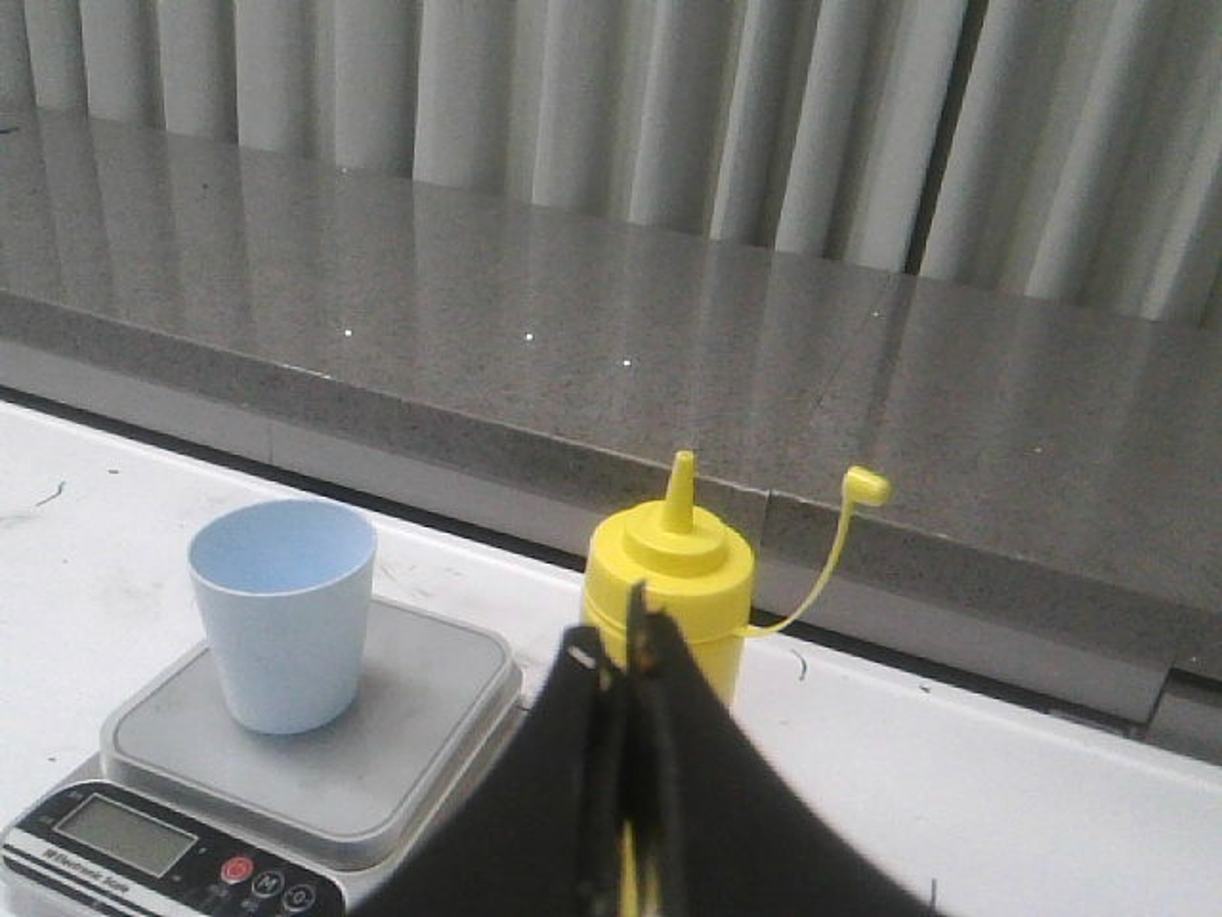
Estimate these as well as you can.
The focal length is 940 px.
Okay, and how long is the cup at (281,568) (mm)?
99 mm, roughly.
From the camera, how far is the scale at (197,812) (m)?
0.391 m.
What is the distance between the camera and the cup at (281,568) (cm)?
The cup at (281,568) sits about 42.0 cm away.
